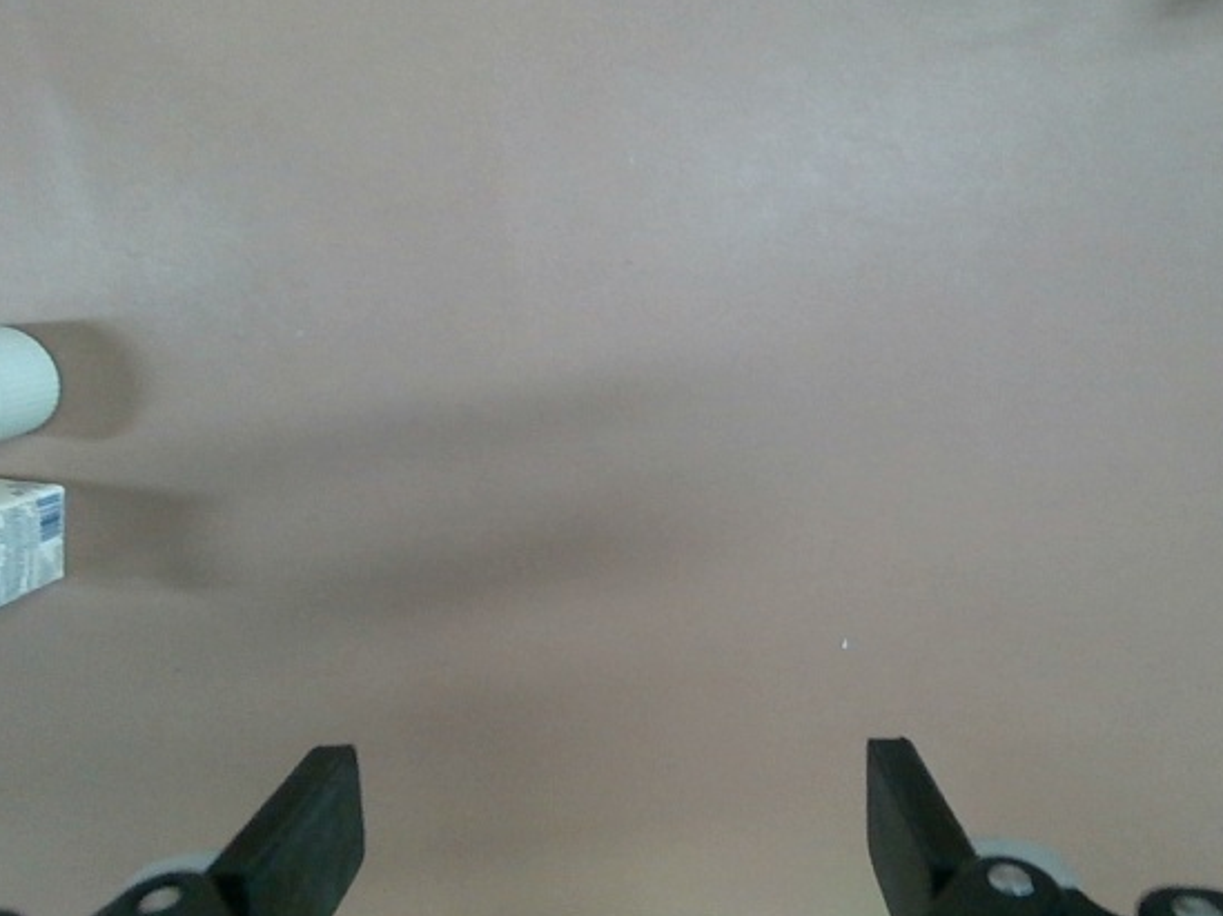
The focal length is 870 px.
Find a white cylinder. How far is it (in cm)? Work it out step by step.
Pixel: (7, 379)
Edges: (7, 328), (7, 437)
Apparent size = 437 - 328 = 109 px
True size: about 7.5 cm
Distance from the camera = focal length * true size / apparent size = 870 * 7.5 / 109 = 59.9 cm
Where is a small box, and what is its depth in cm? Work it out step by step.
Pixel: (7, 520)
Edges: (10, 480), (10, 600)
Apparent size = 600 - 480 = 120 px
True size: about 8.2 cm
Distance from the camera = focal length * true size / apparent size = 870 * 8.2 / 120 = 59.4 cm
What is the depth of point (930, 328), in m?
0.570
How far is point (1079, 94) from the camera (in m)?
0.537
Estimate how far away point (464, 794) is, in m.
0.654
